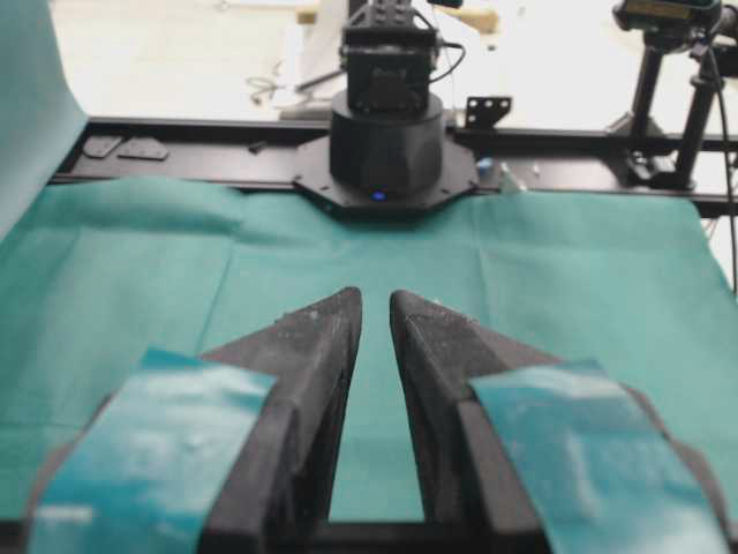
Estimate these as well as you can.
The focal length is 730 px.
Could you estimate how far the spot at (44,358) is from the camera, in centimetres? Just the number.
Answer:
55.4
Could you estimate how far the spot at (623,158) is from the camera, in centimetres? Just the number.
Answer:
93.7
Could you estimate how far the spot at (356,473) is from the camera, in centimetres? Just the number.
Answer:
46.3
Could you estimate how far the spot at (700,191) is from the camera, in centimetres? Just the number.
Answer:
86.3
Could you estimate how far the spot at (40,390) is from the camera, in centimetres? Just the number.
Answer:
52.4
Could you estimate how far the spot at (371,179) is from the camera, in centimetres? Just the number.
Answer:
76.8
